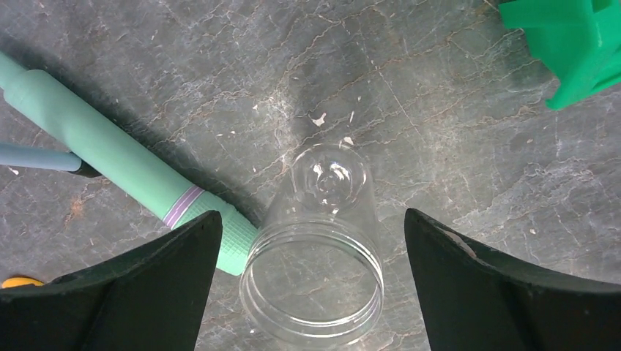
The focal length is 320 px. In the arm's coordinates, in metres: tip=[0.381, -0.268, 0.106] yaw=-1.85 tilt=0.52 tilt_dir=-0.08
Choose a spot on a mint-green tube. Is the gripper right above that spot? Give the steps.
Mint-green tube: at (37, 95)
Going straight down, the gripper lands at: (326, 157)
Offset right in the image ≈ -0.190 m
Offset up in the image ≈ 0.047 m
Image right, in the arm's axes = (cos(yaw), sin(yaw)) = (cos(-1.85), sin(-1.85)) = (-0.276, -0.961)
Image up, in the arm's axes = (-sin(yaw), cos(yaw)) = (0.961, -0.276)
Move = offset right · image right + offset up · image up = -0.190 · (-0.276, -0.961) + 0.047 · (0.961, -0.276) = (0.098, 0.170) m
Goal = tip + move = (0.381, -0.268) + (0.098, 0.170) = (0.479, -0.098) m
Length of the move = √(0.098² + 0.170²) = 0.196 m
Lined up (within 0.02 m)? 0.196 ≥ 0.02, so no
